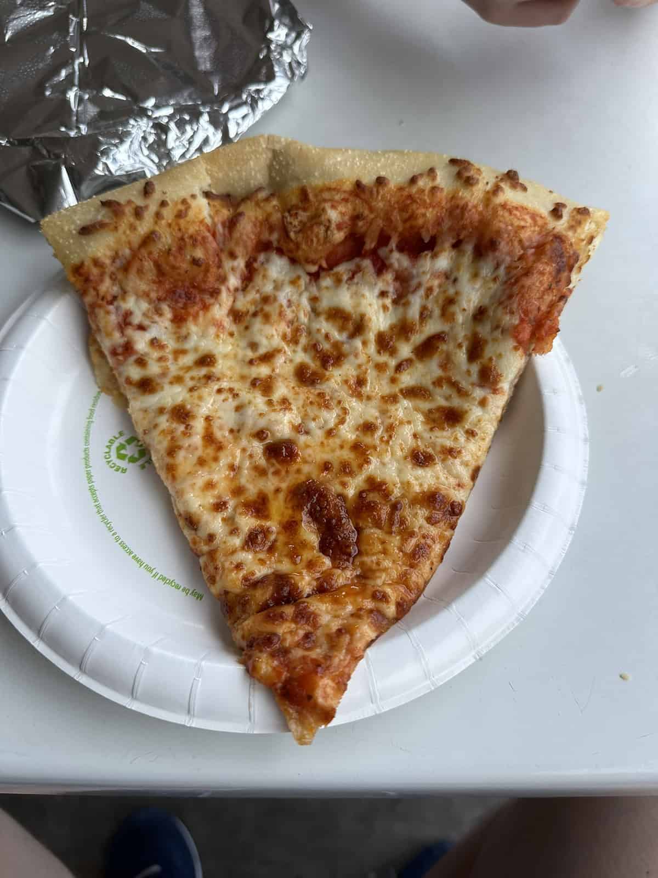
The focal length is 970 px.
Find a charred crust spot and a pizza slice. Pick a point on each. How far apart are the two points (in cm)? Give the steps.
Charred crust spot: pixel (327, 521), depth ≈ 34.4 cm
Pizza slice: pixel (319, 370), depth ≈ 37.3 cm
Gap in the image plane ≈ 5.6 cm
Depth gap = 37.3 − 34.4 = 2.9 cm
Total distance = √(gap in the image plane² + depth gap²) = √(5.6² + 2.9²) = 6.3 cm
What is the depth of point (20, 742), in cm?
31.2
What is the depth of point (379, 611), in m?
0.32
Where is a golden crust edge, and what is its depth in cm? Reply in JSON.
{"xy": [287, 174], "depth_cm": 37.5}
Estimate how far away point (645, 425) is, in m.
0.39
